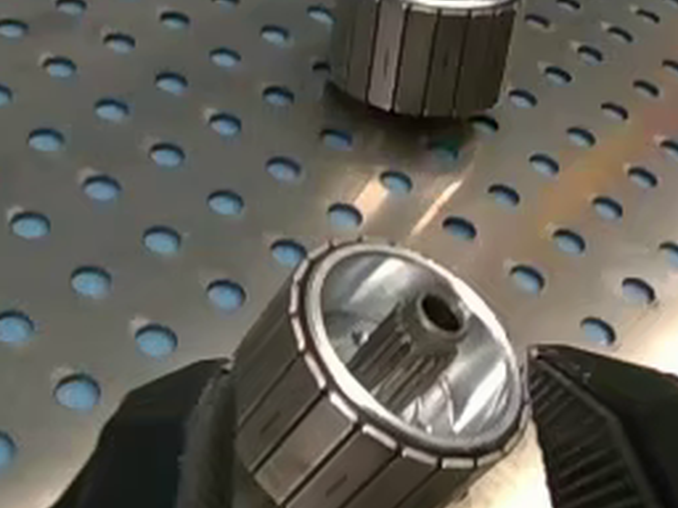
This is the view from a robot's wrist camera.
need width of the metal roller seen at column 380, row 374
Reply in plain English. I'd say 40 millimetres.
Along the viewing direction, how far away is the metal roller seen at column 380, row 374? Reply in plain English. I'd say 138 millimetres.
